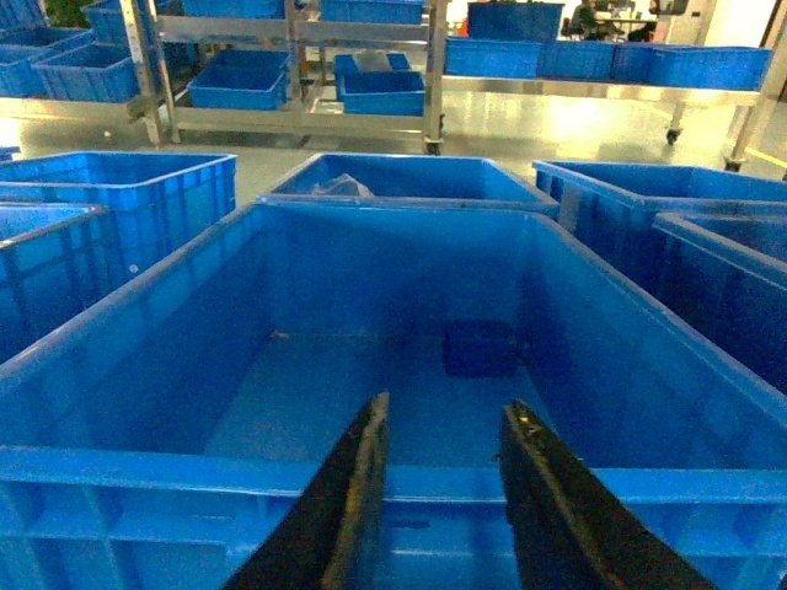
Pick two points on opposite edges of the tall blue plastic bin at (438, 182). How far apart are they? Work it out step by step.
True size ≈ 35.4 cm
Opposite edges: (289, 172), (537, 189)
Size in pixels = √((537 - 289)² + (189 - 172)²) = 249 px
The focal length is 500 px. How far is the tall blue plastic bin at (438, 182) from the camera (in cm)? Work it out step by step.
Depth = focal length × true size / size in pixels = 500 × 35.4 / 249 = 71.1 cm
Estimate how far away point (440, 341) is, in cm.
57.4
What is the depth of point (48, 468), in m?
0.154
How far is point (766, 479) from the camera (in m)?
0.165
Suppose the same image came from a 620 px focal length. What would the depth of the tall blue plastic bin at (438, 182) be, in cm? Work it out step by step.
Depth = focal length × true size / size in pixels = 620 × 35.4 / 249 = 88.1 cm
